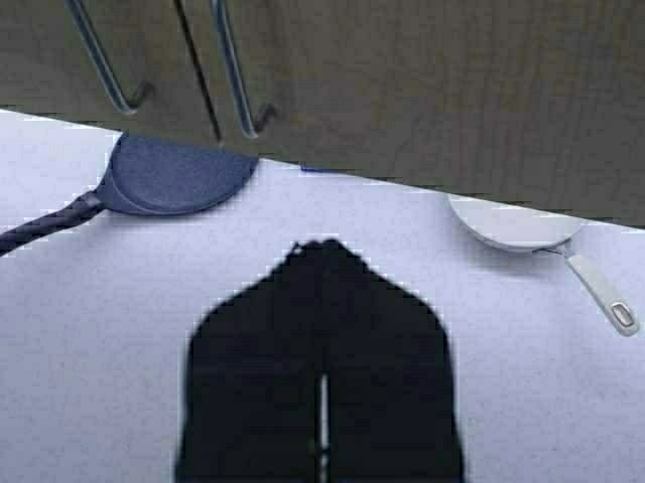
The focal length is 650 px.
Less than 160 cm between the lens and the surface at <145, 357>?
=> yes
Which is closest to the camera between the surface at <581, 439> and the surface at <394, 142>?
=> Comparing how far the surface at <581, 439> and the surface at <394, 142> are from the camera, the nearer is the surface at <394, 142>.
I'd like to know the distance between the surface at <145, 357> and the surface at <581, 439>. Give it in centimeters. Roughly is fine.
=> The straight-line distance between the surface at <145, 357> and the surface at <581, 439> is 44 cm.
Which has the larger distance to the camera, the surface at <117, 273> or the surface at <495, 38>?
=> Looking at the surface at <117, 273> and the surface at <495, 38>, the one further back is the surface at <117, 273>.
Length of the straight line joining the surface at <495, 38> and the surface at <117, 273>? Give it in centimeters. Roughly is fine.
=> In the real scene, the surface at <495, 38> and the surface at <117, 273> are separated by 57 cm, point to point.
